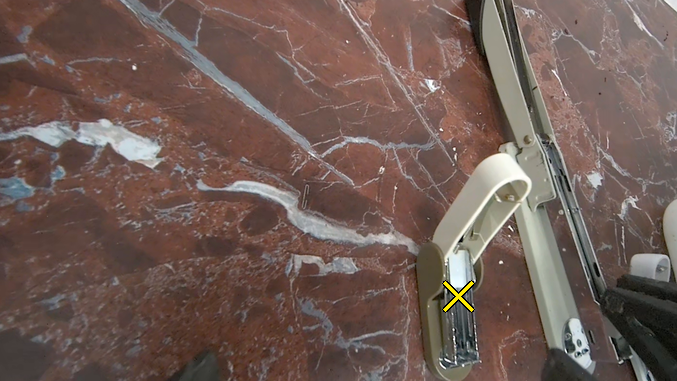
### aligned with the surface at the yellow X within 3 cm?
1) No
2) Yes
1

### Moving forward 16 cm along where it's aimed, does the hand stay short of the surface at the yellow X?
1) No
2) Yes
1

